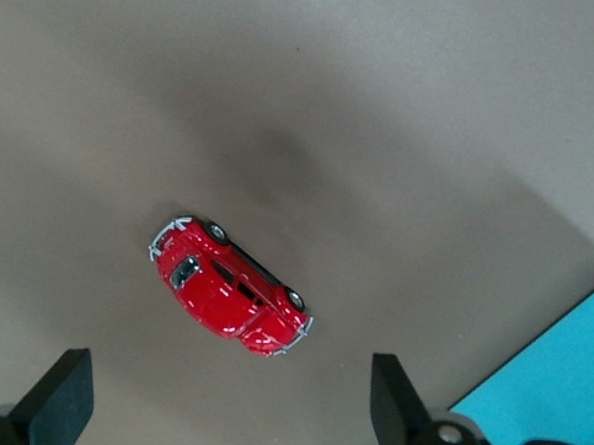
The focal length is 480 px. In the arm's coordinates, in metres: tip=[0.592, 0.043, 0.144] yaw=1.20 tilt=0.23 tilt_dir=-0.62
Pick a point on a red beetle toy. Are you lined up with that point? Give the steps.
Red beetle toy: at (231, 285)
Where the gripper would land: (260, 210)
Error right in the picture ≈ -0.016 m
Error up in the picture ≈ -0.036 m
Picture right, in the arm's axes = (cos(yaw), sin(yaw)) = (cos(1.20), sin(1.20)) = (0.362, 0.932)
Picture up, in the arm's axes = (-sin(yaw), cos(yaw)) = (-0.932, 0.362)
Move = error right · picture right + error up · picture up = -0.016 · (0.362, 0.932) + (-0.036) · (-0.932, 0.362) = (0.028, -0.028) m
Goal = tip + move = (0.592, 0.043) + (0.028, -0.028) = (0.620, 0.015) m
Distance to move = √(0.028² + (-0.028)²) = 0.040 m
Lined up (within 0.02 m)? 0.040 ≥ 0.02, so no
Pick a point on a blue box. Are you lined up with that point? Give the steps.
Blue box: at (572, 386)
Where the gripper would land: (260, 210)
Error right in the picture ≈ 0.184 m
Error up in the picture ≈ -0.090 m
Picture right, in the arm's axes = (cos(yaw), sin(yaw)) = (cos(1.20), sin(1.20)) = (0.362, 0.932)
Picture up, in the arm's axes = (-sin(yaw), cos(yaw)) = (-0.932, 0.362)
Move = error right · picture right + error up · picture up = 0.184 · (0.362, 0.932) + (-0.090) · (-0.932, 0.362) = (0.150, 0.139) m
Goal = tip + move = (0.592, 0.043) + (0.150, 0.139) = (0.742, 0.182) m
Distance to move = √(0.150² + 0.139²) = 0.205 m
Lined up (within 0.02 m)? 0.205 ≥ 0.02, so no
